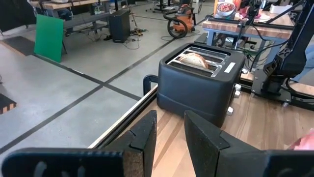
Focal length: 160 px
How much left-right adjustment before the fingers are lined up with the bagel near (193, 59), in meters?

right: 0.095 meters

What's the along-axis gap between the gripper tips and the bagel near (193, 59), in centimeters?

39.1 centimeters

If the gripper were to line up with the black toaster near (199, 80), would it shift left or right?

right

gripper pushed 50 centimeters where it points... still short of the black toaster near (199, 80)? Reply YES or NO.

NO

